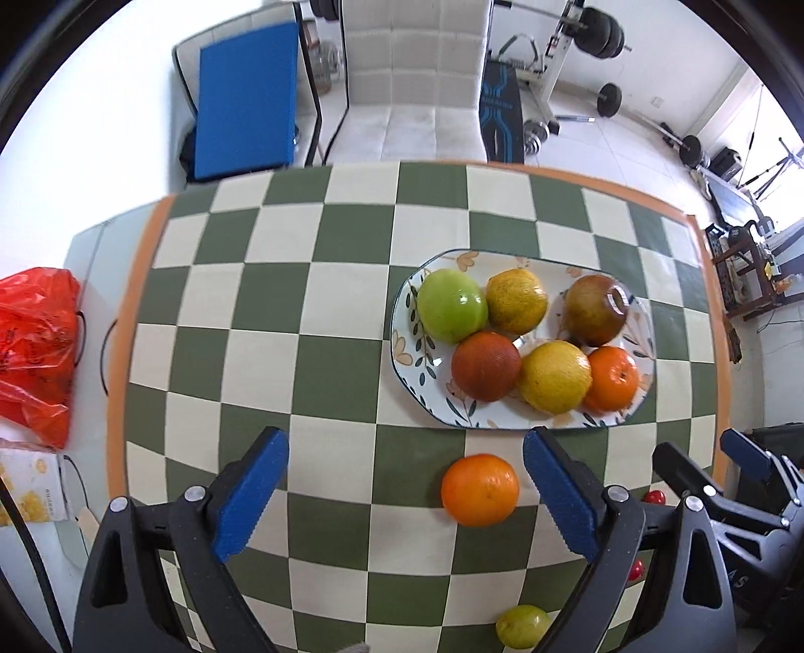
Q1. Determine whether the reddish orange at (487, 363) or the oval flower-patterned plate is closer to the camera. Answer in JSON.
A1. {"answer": "reddish orange"}

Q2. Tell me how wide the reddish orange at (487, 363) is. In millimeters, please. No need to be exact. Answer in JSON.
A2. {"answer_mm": 50}

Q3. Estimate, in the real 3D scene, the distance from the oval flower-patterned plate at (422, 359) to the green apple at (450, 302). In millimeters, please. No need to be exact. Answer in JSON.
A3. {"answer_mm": 60}

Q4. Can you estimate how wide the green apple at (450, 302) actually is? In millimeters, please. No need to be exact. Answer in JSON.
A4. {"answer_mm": 53}

